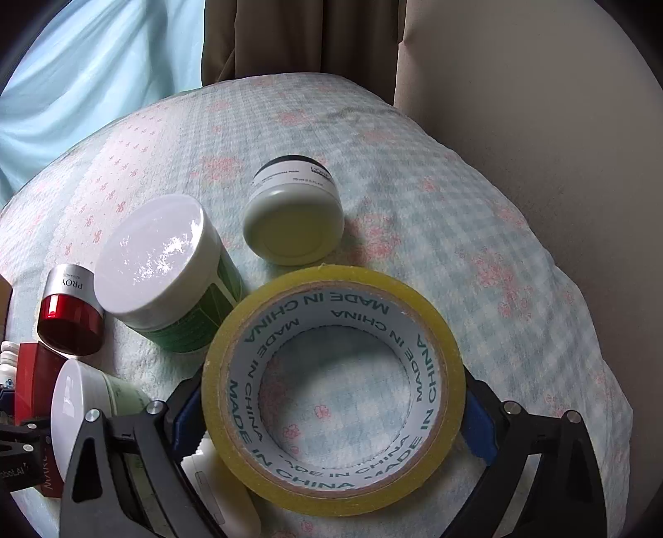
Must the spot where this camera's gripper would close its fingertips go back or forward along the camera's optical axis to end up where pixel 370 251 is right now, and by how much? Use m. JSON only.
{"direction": "forward", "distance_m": 0.022}

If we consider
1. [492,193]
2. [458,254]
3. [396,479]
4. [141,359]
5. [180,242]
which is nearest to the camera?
[396,479]

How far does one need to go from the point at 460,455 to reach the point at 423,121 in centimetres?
62.4

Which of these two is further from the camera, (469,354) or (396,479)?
(469,354)

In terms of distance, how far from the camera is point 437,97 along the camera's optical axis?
0.406 m

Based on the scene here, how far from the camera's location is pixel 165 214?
0.096 m

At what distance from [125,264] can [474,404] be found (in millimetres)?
152

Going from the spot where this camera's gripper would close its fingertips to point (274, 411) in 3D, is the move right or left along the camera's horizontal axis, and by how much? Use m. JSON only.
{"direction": "left", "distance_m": 0.027}

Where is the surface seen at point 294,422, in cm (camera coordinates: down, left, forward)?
(6.3, 1.7, 10.2)

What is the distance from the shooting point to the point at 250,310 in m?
0.092

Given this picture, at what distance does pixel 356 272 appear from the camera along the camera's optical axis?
9.9 centimetres

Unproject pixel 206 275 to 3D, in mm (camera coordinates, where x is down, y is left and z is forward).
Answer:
(-3, 50, 93)

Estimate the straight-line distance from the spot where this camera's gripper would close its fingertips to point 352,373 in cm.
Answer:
1.7

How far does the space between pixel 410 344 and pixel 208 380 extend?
80mm

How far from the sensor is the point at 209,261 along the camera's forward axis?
9.3 cm

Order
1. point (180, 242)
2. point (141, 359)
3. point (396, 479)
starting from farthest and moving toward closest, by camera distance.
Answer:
1. point (141, 359)
2. point (180, 242)
3. point (396, 479)

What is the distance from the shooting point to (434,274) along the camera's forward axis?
0.146m

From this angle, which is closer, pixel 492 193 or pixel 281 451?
pixel 281 451

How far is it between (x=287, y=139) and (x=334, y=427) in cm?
24.8

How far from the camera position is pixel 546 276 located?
15.3cm

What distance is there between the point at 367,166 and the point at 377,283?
144 millimetres

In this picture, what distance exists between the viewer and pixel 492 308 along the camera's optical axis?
0.135 meters

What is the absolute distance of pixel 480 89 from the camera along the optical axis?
0.978ft

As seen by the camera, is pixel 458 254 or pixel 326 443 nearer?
pixel 326 443

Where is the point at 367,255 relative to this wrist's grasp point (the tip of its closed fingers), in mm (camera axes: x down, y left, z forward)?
(-53, -20, 20)

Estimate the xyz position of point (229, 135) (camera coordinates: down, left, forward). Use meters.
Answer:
(-0.167, 0.115, 0.232)

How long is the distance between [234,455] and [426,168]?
0.835 feet
